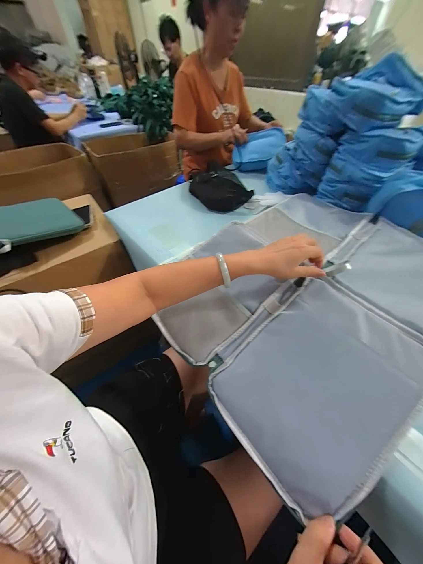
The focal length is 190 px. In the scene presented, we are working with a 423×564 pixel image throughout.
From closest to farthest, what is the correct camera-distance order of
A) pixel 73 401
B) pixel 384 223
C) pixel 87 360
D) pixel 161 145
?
pixel 73 401 < pixel 384 223 < pixel 87 360 < pixel 161 145

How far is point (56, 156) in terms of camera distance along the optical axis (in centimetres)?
118.3

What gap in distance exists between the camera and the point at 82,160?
3.615 ft

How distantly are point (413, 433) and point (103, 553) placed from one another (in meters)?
0.40

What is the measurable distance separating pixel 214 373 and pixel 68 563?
227 mm

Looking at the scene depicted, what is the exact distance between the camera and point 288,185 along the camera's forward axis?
0.71m

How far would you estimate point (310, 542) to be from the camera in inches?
8.05

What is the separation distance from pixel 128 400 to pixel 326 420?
39.2 centimetres

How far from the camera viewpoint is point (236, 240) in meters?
0.48

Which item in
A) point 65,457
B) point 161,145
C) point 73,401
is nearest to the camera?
point 65,457

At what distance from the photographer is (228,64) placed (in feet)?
2.62

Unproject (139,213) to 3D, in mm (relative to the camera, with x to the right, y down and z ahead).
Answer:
(-256, -245, 676)

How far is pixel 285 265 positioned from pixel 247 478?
0.47 m

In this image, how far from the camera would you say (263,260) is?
1.050 feet

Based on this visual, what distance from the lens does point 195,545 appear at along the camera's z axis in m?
0.34

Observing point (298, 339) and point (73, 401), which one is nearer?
point (73, 401)

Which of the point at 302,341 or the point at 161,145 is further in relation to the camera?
the point at 161,145

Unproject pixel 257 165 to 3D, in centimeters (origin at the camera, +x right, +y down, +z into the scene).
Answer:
(19.7, -49.5, 80.8)

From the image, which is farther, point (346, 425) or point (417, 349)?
point (417, 349)

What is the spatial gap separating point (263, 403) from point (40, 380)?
290 mm

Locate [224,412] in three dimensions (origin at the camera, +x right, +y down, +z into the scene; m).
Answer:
(0.021, 0.208, 0.302)

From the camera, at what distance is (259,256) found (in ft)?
1.07

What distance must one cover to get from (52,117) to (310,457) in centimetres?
201.3
